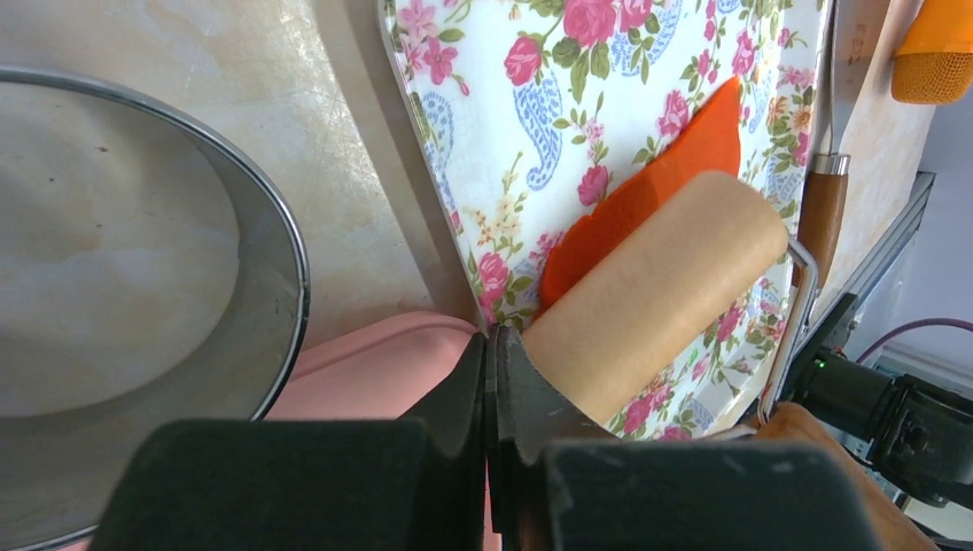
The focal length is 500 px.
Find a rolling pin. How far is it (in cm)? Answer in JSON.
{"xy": [650, 297], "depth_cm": 15.3}
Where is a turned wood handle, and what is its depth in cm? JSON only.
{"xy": [825, 188], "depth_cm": 31.3}
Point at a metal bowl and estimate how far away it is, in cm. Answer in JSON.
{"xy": [65, 448], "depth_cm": 10.3}
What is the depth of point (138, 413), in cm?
10.9
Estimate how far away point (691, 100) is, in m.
0.20
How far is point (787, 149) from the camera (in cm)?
26.2
